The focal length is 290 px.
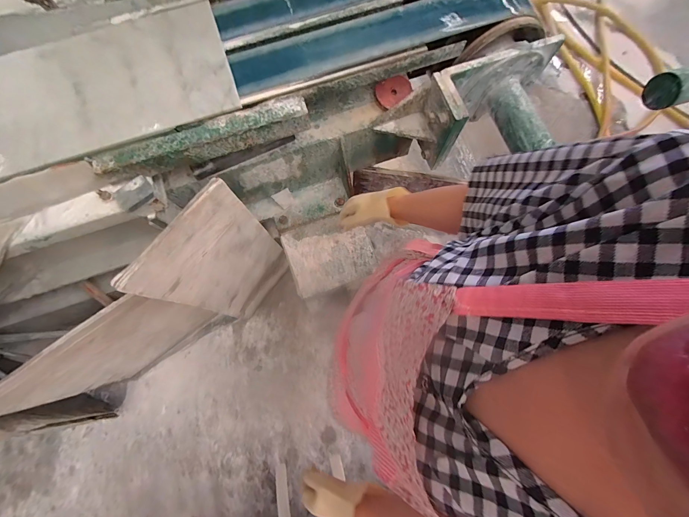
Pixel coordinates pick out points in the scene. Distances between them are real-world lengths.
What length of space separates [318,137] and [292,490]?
125.8 centimetres

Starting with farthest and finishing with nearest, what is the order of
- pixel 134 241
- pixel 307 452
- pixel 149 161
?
pixel 307 452 > pixel 134 241 > pixel 149 161

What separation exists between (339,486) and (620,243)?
518 millimetres

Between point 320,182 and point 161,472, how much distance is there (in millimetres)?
1262

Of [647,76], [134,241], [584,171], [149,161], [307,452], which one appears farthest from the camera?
[647,76]

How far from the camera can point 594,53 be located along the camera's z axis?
166.6cm

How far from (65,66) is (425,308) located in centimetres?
91.0

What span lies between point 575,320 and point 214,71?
757mm

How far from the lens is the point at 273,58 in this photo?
0.647 metres

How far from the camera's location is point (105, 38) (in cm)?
66.0

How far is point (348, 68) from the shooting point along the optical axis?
2.078 ft

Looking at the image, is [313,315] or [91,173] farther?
[313,315]

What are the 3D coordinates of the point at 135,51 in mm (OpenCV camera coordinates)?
(-456, -452, 636)

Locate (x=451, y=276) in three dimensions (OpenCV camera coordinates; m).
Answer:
(0.087, 0.014, 0.237)

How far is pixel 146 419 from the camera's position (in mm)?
1199

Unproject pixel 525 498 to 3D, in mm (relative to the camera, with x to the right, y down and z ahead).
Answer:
(99, 132, 160)

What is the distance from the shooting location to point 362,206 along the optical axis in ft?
1.874

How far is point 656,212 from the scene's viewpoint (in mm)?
150

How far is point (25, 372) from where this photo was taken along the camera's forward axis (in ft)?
2.250

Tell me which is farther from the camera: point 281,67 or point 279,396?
point 279,396

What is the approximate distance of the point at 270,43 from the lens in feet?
2.169

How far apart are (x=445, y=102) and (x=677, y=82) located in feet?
2.043

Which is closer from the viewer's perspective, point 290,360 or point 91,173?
point 91,173
